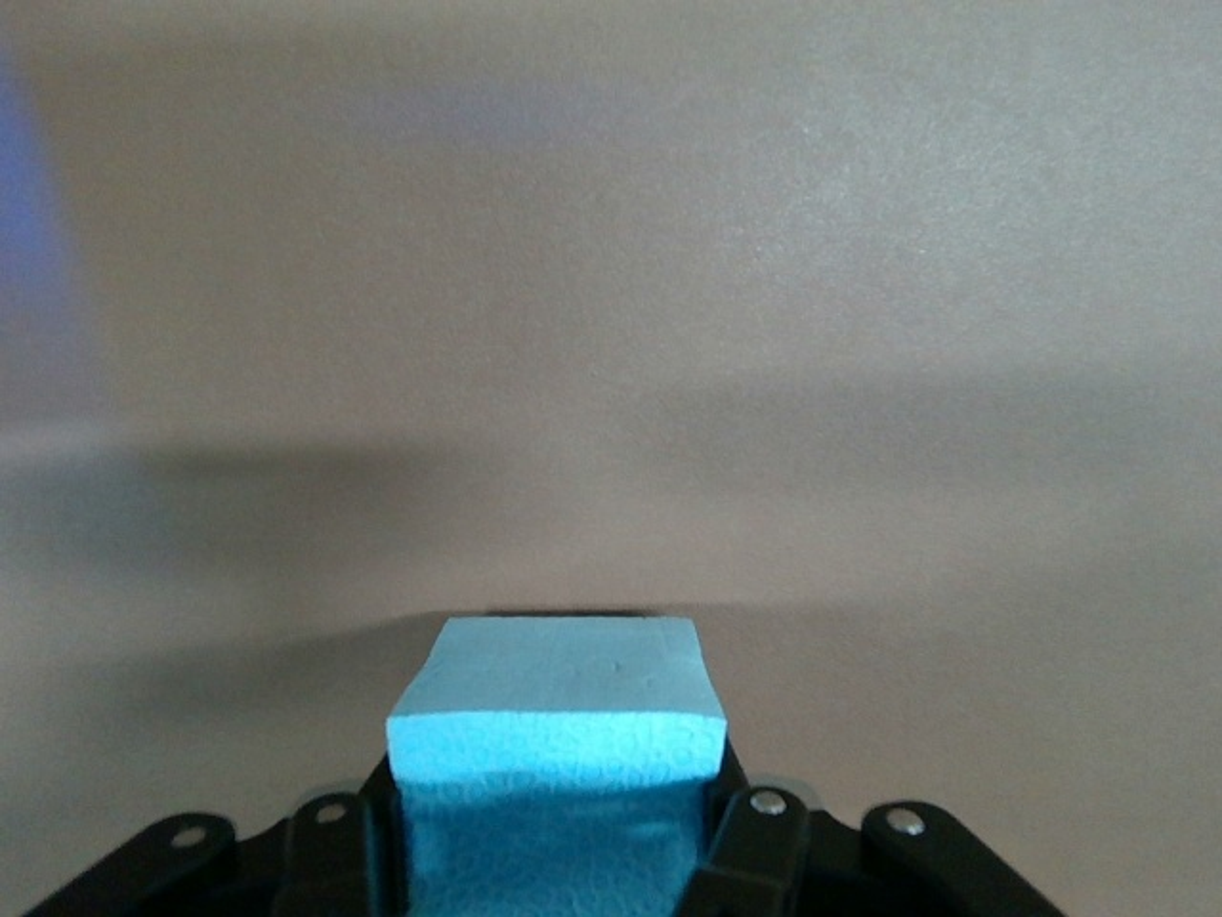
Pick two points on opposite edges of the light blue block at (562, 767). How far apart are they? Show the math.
True size ≈ 5.5 cm
Edges: (392, 767), (718, 767)
Apparent size = 718 − 392 = 326 px
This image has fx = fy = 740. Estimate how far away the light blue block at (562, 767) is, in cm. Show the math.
Depth = focal length × true size / apparent size = 740 × 5.5 / 326 = 12.5 cm
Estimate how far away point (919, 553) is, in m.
0.198
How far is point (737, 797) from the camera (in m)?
0.116
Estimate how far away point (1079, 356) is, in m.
0.191
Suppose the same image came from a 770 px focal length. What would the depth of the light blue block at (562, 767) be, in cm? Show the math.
Depth = focal length × true size / apparent size = 770 × 5.5 / 326 = 13.0 cm
